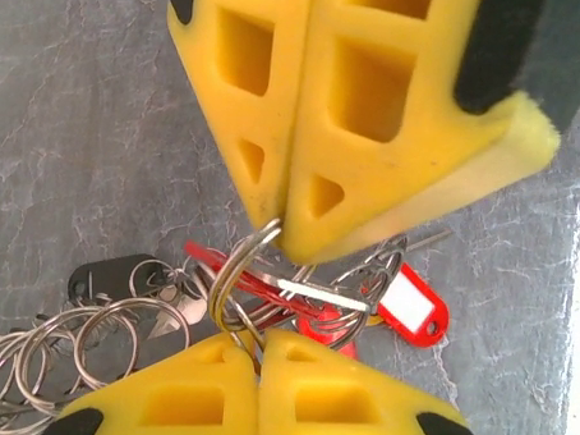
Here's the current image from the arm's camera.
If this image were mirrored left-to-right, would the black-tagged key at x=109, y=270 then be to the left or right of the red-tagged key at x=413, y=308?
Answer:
Right.
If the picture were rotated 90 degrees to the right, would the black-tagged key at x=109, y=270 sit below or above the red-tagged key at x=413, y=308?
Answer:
Above.
